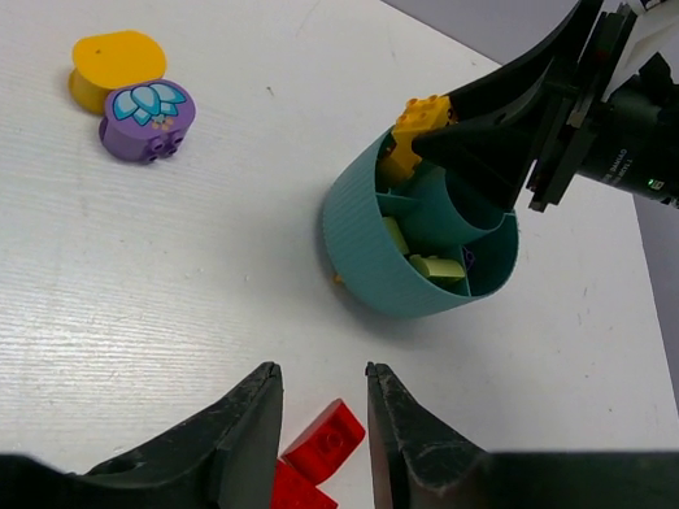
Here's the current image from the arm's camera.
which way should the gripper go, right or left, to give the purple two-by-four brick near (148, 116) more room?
right
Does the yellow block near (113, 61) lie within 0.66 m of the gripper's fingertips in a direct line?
Yes
